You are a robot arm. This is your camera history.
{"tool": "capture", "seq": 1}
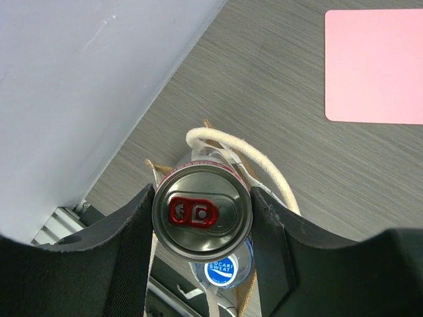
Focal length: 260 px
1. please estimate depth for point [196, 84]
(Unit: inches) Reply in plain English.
Point [196, 84] appears at a camera distance of 19.3 inches.
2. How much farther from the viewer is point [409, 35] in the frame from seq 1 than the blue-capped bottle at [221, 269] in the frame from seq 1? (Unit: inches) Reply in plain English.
The distance from the camera to point [409, 35] in the frame from seq 1 minus the distance to the blue-capped bottle at [221, 269] in the frame from seq 1 comes out to 8.9 inches.
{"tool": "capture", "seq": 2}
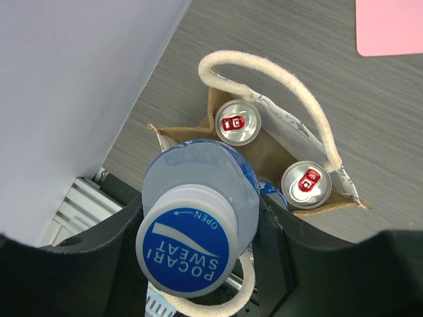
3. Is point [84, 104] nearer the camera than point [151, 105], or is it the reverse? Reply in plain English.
Comparing point [84, 104] with point [151, 105], the nearer to the camera is point [84, 104].
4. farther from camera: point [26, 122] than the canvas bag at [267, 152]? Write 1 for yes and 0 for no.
0
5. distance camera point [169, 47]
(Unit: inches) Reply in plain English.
Point [169, 47] is at a depth of 17.6 inches.
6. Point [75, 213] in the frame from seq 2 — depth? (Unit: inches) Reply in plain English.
Point [75, 213] in the frame from seq 2 has a depth from the camera of 18.2 inches.
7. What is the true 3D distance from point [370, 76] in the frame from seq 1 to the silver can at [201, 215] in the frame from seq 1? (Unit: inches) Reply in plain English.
Taking depth into account, point [370, 76] in the frame from seq 1 and the silver can at [201, 215] in the frame from seq 1 are 18.4 inches apart.
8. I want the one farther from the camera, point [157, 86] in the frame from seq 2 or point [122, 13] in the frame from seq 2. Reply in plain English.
Of point [157, 86] in the frame from seq 2 and point [122, 13] in the frame from seq 2, the one sitting further away is point [157, 86] in the frame from seq 2.
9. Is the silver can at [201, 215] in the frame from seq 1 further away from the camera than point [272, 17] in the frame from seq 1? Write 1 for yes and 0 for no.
0
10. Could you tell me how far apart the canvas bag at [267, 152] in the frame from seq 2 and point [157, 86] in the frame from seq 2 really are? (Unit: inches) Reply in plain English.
The segment joining the canvas bag at [267, 152] in the frame from seq 2 and point [157, 86] in the frame from seq 2 has a length of 8.6 inches.
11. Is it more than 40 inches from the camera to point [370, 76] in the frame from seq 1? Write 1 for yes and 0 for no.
0
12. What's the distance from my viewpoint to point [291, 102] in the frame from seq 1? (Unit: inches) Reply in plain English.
The depth at point [291, 102] in the frame from seq 1 is 18.3 inches.
